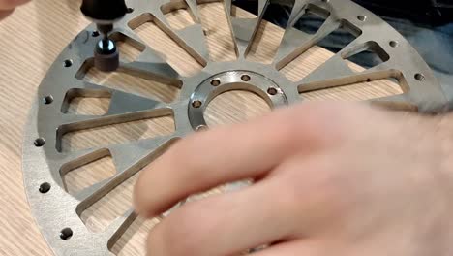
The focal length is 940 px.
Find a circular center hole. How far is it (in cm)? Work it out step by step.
Pixel: (234, 108)
Endpoints: (204, 113), (266, 102)
Apparent span = sqrt((266 - 204)^2 + (113 - 102)^2) = 63 px
True span: about 3.6 cm
Depth = focal length * true span / apparent span = 940 * 3.6 / 63 = 53.7 cm
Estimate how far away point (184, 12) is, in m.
0.587
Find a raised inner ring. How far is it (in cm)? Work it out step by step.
Pixel: (228, 85)
Endpoints: (189, 102), (276, 83)
Apparent span = sqrt((276 - 189)^2 + (102 - 83)^2) = 89 px
True span: about 5.1 cm
Depth = focal length * true span / apparent span = 940 * 5.1 / 89 = 53.9 cm
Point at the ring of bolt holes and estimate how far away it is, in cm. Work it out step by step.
Pixel: (196, 105)
Endpoints: (37, 145), (394, 41)
Apparent span = sqrt((394 - 37)^2 + (145 - 41)^2) = 372 px
True span: about 19.5 cm
Depth = focal length * true span / apparent span = 940 * 19.5 / 372 = 49.3 cm
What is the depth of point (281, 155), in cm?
37.4
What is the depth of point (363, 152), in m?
0.377
